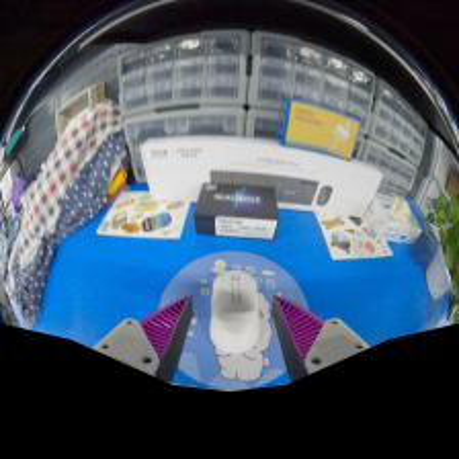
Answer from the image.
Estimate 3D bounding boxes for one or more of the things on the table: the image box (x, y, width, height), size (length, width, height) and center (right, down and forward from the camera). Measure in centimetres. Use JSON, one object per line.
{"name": "black box", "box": [195, 184, 84, 56], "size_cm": [13.9, 8.8, 5.4], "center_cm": [1.4, -3.2, 33.2]}

